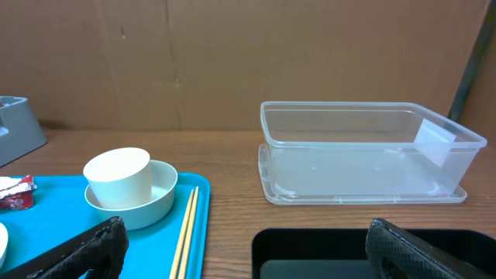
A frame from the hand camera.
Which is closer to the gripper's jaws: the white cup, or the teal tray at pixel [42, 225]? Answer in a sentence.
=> From the fingertips, the nearer of the white cup and the teal tray is the white cup.
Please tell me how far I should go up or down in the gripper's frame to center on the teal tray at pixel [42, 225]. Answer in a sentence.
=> In the gripper frame, the vertical correction needed to align with the teal tray at pixel [42, 225] is 0.178 m down.
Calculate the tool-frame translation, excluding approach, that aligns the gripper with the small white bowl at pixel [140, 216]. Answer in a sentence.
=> The in-plane displacement from the gripper axis to the small white bowl at pixel [140, 216] amounts to 0.136 m left and 0.153 m down.
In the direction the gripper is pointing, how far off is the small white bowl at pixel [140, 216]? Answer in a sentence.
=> In the pointing direction, the distance still to close between the jaws and the small white bowl at pixel [140, 216] is 0.177 m.
